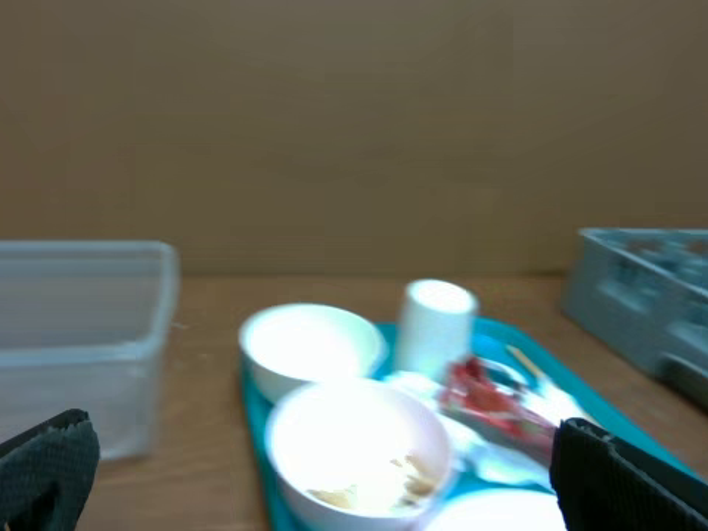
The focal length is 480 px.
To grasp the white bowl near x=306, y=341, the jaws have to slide left.
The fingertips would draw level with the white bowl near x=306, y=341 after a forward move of 0.311 metres.
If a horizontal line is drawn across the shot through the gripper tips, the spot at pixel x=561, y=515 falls below it.
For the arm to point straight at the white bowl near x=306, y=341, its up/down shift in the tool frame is 0.195 metres down.
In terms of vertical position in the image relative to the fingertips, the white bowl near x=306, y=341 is further up.
